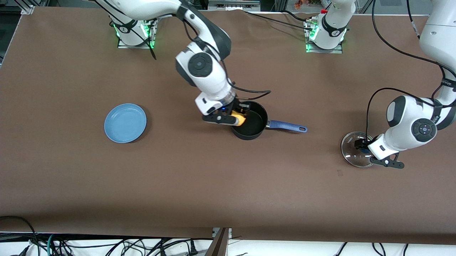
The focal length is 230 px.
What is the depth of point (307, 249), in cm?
94.8
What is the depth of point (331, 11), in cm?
107.1
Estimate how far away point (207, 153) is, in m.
1.070
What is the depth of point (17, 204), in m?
0.998
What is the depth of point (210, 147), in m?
1.082
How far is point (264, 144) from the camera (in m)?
1.084
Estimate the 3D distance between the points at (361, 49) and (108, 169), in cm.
141.4
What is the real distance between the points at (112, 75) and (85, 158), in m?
0.439
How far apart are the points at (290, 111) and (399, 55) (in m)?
0.688
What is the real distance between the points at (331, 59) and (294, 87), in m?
0.263
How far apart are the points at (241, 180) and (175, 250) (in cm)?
39.0
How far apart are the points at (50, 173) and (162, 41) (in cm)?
83.7
